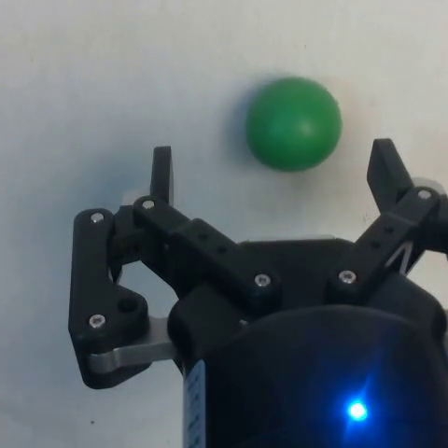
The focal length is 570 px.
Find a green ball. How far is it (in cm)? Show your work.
Position in the image: (293, 123)
Edges: (245, 124), (341, 124)
Size in pixels = 341 - 245 = 96 px
Real size ≈ 4.3 cm
Distance from the camera = focal length * real size / size in pixels = 570 * 4.3 / 96 = 25.5 cm
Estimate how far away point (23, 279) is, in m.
0.369
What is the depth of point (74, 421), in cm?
46.5
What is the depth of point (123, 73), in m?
0.279
